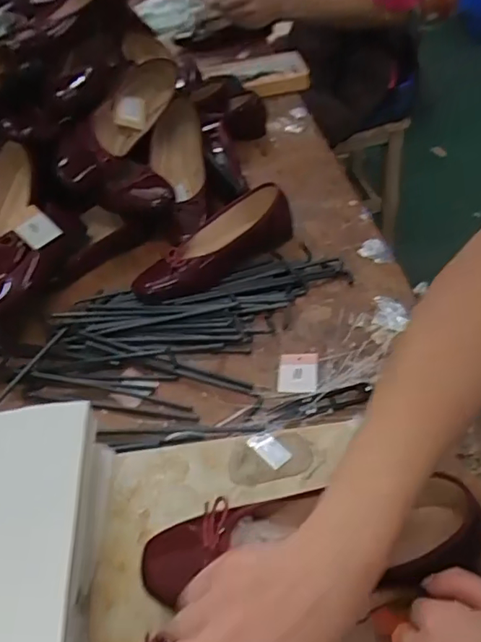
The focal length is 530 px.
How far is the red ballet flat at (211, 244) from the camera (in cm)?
68.5
